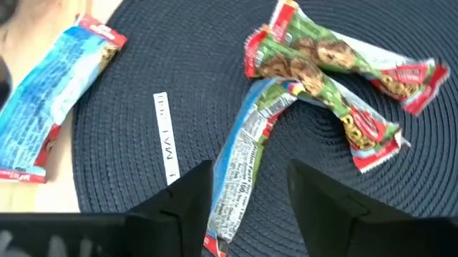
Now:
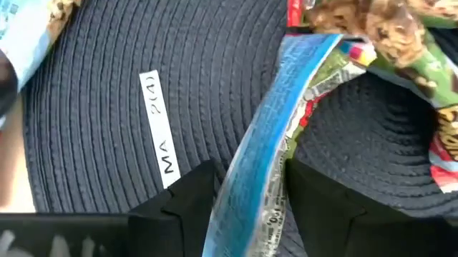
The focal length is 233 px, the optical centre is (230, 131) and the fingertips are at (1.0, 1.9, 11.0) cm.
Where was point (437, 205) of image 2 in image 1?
[361, 182]
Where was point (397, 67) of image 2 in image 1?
[312, 95]
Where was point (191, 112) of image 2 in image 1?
[187, 120]
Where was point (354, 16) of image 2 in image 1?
[284, 69]
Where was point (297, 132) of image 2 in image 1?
[262, 139]
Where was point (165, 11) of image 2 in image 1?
[173, 56]
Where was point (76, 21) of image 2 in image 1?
[116, 60]
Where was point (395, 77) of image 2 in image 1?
[314, 101]
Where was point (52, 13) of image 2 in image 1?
[103, 54]
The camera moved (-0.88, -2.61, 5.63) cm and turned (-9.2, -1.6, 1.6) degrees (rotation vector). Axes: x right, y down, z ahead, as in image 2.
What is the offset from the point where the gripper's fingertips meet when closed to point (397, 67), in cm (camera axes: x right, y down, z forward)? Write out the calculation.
Same point in image 1: (312, 95)
Lens distortion: small
Corrected for the turn = (312, 95) rotated by (9.2, 1.6, -1.6) degrees = (321, 52)
Shift in x = 321 - 397 = -76 px
Pixels from centre = 321 - 230 = 91 px
Depth = (focal length * move right - pixels from centre * move ahead) / shift = (233 * (-0.88) - 91 * 5.63) / (-76) = (-205.04 - 512.33) / (-76) = -717.37 / (-76) = 9.4 cm
Right of the camera = (x - centre x) * depth / focal length = (397 - 230) * 9.4 / 233 = 6.7 cm
Down from the camera = (y - centre y) * depth / focal length = (67 - 131) * 9.4 / 233 = -2.6 cm
From the fingertips = (right, down, depth) - fingertips = (6.7, -2.6, 9.4) - (1.0, 1.9, 11.0) = (5.7, -4.5, -1.6) cm
Is that point where the fingertips would close? no
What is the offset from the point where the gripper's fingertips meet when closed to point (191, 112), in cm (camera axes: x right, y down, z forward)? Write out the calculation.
Same point in image 1: (187, 120)
Lens distortion: small
Corrected for the turn = (187, 120) rotated by (9.2, 1.6, -1.6) degrees = (192, 83)
Shift in y = 83 - 112 = -29 px
Pixels from centre = 83 - 131 = -48 px
Depth = (focal length * move down - pixels from centre * move ahead) / shift = (233 * (-2.61) - (-48) * 5.63) / (-29) = (-608.13 - (-270.24)) / (-29) = -337.89 / (-29) = 11.7 cm
Right of the camera = (x - centre x) * depth / focal length = (191 - 230) * 11.7 / 233 = -2.0 cm
Down from the camera = (y - centre y) * depth / focal length = (112 - 131) * 11.7 / 233 = -1.0 cm
From the fingertips = (right, down, depth) - fingertips = (-2.0, -1.0, 11.7) - (1.0, 1.9, 11.0) = (-3.0, -2.9, 0.7) cm
Is that point where the fingertips would close? no
